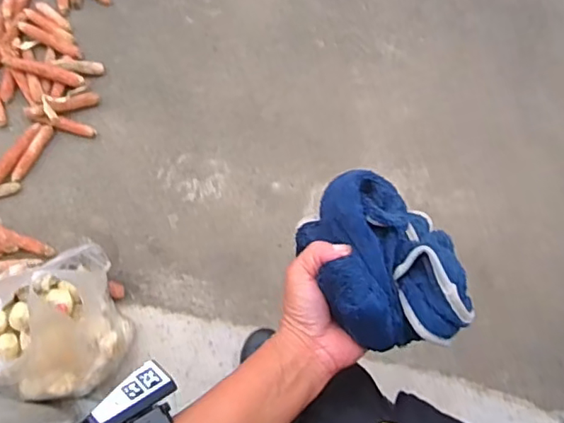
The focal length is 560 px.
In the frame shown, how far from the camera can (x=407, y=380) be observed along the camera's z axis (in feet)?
4.278

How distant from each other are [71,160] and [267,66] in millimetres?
560

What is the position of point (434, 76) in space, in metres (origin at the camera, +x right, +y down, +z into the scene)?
(0.388, -0.345, 1.456)

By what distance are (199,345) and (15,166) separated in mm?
641

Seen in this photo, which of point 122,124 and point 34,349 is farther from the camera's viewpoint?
point 122,124

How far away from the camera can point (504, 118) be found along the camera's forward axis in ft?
4.700

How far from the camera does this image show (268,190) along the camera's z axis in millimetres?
1406

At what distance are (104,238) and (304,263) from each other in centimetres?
102.2

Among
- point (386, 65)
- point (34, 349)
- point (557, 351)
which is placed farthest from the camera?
point (386, 65)

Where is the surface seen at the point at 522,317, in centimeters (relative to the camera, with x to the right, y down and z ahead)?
(56.9, 25.1, 136.6)

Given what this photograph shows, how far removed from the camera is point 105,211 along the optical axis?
1382 mm

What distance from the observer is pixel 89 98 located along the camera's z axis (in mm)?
1401

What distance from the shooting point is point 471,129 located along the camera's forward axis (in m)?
1.426

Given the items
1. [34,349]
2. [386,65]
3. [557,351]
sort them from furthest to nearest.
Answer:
[386,65]
[557,351]
[34,349]

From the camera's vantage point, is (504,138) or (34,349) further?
(504,138)

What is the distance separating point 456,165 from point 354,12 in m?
0.497

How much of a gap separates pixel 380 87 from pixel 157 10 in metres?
0.629

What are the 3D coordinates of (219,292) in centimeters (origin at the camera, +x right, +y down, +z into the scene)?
(-15.2, 19.7, 135.8)

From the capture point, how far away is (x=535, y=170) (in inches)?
56.05

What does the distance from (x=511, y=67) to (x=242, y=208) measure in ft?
2.545

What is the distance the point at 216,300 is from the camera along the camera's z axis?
4.442 feet

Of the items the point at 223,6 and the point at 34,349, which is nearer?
the point at 34,349

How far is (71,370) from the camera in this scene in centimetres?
116.5
